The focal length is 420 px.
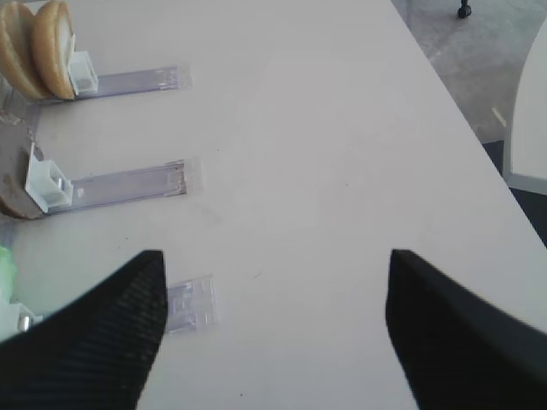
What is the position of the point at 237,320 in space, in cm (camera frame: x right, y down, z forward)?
(-2.5, 8.1, 30.1)

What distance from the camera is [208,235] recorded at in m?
0.34

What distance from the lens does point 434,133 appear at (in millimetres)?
404

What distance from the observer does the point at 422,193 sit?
0.36 metres

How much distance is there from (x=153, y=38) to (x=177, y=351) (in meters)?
0.36

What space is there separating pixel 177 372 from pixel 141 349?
196 mm

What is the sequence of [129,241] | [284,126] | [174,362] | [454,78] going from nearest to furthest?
[174,362]
[129,241]
[284,126]
[454,78]

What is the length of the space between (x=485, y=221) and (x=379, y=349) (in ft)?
0.47

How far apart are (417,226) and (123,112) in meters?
0.29

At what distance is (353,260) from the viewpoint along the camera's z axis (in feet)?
1.08

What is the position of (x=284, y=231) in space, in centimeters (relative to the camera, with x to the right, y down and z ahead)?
(0.9, 2.1, 34.1)

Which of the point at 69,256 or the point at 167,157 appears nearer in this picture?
the point at 69,256

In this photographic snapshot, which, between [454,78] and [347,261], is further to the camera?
[454,78]

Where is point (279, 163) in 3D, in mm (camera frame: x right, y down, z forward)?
(6, -37, 382)

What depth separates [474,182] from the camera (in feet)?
1.22

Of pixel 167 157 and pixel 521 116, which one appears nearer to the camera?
pixel 167 157

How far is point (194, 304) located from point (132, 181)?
0.13 metres

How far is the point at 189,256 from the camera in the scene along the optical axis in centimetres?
32.8

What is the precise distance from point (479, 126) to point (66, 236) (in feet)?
4.69

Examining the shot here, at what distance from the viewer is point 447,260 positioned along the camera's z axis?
331 mm

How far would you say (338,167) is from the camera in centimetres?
38.0

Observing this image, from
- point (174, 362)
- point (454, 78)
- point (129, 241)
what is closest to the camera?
point (174, 362)

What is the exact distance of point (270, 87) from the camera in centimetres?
44.2
